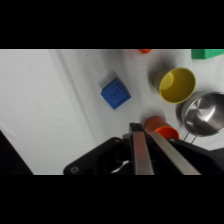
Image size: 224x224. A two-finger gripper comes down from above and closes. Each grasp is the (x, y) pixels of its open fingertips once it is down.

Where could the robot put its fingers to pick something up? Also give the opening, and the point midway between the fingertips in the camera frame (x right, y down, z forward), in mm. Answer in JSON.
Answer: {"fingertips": [[104, 101], [126, 84]], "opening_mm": 78, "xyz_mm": [8, -56, 332]}

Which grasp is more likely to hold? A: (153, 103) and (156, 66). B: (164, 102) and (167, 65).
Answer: B

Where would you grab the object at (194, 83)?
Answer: [[163, 101], [181, 65]]

